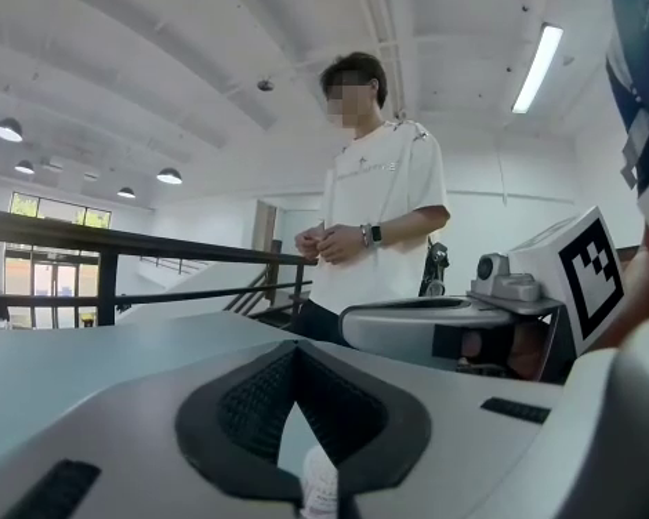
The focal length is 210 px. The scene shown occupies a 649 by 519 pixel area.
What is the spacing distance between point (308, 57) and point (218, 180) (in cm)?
317.9

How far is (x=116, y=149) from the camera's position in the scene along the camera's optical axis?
2.950 meters

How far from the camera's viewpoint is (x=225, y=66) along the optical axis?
206.0 centimetres

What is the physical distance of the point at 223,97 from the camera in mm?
2623

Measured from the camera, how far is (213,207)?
424.5cm

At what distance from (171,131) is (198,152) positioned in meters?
0.875

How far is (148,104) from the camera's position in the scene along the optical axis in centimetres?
225.8

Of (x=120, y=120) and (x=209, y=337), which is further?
(x=120, y=120)

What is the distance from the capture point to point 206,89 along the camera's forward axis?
93.53 inches

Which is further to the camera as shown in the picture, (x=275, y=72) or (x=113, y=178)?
(x=113, y=178)

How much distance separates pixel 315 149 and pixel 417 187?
3.312m

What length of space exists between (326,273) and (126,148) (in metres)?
5.601

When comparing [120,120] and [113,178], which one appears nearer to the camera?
[120,120]

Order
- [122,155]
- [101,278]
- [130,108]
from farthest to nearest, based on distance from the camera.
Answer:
[122,155]
[130,108]
[101,278]

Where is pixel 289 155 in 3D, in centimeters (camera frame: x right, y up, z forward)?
(-62.1, 194.4, 353.7)

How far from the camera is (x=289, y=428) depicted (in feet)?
0.937

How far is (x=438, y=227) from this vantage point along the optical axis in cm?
58.5

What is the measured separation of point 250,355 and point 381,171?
64.7 cm

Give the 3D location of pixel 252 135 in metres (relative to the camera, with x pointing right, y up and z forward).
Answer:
(-1.491, 2.634, 3.776)

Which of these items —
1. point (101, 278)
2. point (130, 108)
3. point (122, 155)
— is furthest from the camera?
point (122, 155)

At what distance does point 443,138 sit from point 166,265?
6.725 metres

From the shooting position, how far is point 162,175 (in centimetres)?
299.6

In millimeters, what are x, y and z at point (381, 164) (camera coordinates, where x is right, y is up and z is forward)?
(186, 292, 612)
